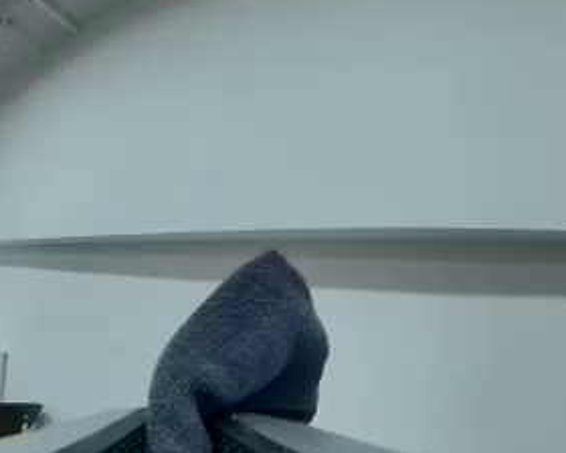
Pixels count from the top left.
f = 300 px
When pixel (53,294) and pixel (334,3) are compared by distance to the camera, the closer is pixel (334,3).
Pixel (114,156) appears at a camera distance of 1221 mm.
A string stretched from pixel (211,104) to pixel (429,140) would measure 759 mm.
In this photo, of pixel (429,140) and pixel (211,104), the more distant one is pixel (211,104).
